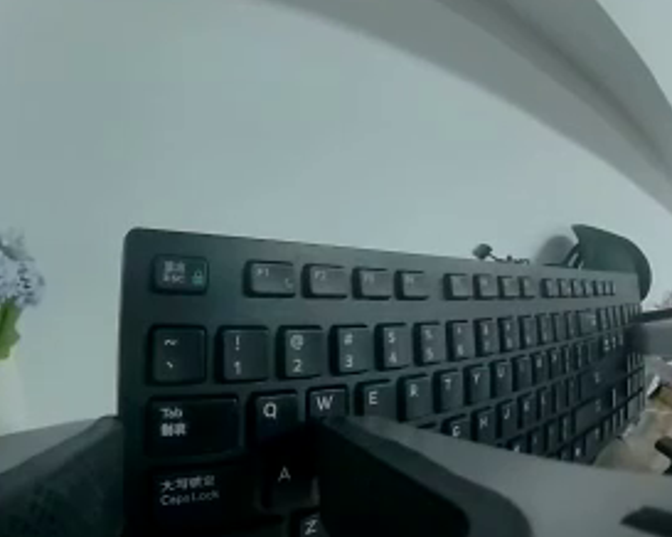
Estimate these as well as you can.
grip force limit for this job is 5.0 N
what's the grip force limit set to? 5.0 N
What's the camera depth reading for pixel [235, 183] in centimetres? A rough figure will do. 40 centimeters
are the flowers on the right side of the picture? no, they're on the left
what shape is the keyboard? a long rectangle
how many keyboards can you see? just one
For pixel [171, 444] and the keyboard at [419, 346], which is farther from the camera? the keyboard at [419, 346]
